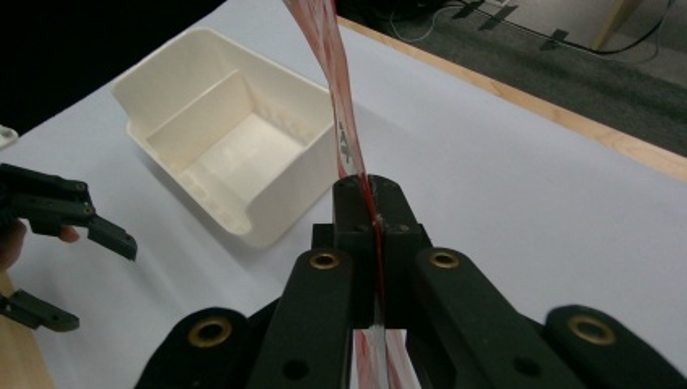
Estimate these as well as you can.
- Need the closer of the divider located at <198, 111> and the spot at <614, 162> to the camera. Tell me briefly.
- Should be the spot at <614, 162>.
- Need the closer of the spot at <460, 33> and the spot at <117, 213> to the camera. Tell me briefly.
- Should be the spot at <117, 213>.
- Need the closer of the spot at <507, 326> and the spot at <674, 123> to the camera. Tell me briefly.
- Should be the spot at <507, 326>.
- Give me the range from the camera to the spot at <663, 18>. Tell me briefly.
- About 1292 mm from the camera.
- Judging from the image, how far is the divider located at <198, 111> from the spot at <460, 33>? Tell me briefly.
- I get 1401 mm.
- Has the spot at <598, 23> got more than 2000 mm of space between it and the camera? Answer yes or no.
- no
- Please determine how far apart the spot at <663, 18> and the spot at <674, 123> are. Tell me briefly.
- Approximately 491 mm.
